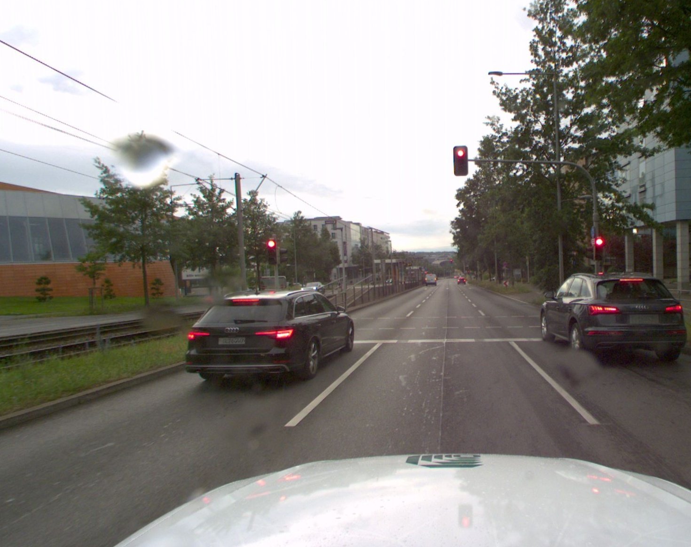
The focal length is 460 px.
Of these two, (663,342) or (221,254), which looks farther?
(221,254)

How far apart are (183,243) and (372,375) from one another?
40052mm

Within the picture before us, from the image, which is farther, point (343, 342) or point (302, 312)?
point (343, 342)

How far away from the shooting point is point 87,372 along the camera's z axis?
800 centimetres

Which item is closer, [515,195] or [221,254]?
[515,195]

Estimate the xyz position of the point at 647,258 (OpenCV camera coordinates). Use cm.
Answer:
(3922, -195, 5254)

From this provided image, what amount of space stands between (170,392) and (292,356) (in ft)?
5.74

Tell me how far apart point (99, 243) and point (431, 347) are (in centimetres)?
4142

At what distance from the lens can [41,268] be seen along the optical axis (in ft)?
172

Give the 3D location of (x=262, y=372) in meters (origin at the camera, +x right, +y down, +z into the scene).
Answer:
(-1.20, 1.52, 7.50)

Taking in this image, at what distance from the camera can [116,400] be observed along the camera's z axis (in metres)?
6.84

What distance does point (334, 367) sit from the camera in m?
8.28

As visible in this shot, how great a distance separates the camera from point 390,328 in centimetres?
1460

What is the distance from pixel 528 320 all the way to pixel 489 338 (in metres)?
5.25

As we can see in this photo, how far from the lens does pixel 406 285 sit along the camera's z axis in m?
59.2

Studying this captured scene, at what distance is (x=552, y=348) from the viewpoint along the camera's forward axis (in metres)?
9.31

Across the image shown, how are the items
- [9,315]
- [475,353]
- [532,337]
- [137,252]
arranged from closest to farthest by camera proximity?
[475,353]
[532,337]
[9,315]
[137,252]

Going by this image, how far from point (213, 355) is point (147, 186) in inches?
1517

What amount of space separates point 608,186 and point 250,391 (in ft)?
71.2

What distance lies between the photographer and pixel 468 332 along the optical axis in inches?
504

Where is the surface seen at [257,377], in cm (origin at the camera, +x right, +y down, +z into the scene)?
(-122, 155, 725)

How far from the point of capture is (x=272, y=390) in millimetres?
6808

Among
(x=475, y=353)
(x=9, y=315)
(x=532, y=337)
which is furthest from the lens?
(x=9, y=315)
